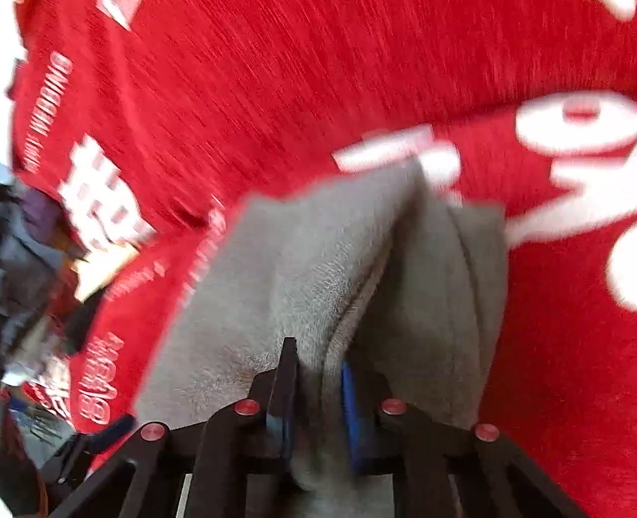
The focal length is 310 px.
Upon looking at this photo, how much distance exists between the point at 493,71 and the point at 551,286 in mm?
166

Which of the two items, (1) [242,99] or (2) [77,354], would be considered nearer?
(1) [242,99]

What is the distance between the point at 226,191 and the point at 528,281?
356 millimetres

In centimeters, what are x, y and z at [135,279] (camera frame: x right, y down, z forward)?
(-36.3, 3.7, 54.1)

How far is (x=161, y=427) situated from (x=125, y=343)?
1.555 feet

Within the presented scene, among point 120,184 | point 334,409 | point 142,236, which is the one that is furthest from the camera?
point 142,236

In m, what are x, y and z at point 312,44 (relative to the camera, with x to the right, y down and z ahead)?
(-0.004, -0.168, 0.201)

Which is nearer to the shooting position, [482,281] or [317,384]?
[317,384]

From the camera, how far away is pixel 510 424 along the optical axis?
0.109m

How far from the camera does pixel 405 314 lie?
5.03 inches

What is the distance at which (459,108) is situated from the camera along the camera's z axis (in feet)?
0.730

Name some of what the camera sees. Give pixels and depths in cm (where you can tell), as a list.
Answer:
- grey garment (326, 269)
- red blanket (326, 53): 20.5 cm

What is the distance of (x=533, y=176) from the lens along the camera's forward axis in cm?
17.0

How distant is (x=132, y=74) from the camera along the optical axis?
10.92 inches

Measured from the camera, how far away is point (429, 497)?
0.152 feet

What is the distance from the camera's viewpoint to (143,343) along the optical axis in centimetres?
41.8

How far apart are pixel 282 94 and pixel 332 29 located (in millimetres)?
78

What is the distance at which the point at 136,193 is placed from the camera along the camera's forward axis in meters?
0.466
